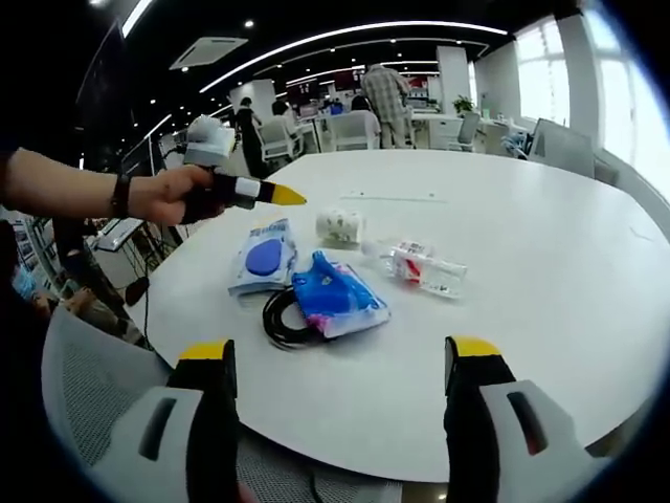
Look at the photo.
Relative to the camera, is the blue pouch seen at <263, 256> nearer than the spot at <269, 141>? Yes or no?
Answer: Yes
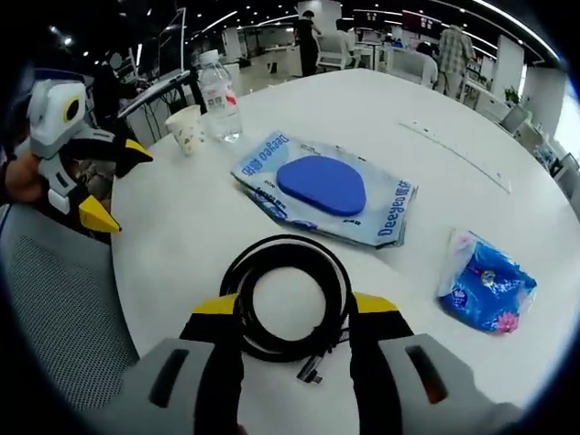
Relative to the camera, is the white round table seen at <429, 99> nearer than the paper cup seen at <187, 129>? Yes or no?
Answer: No
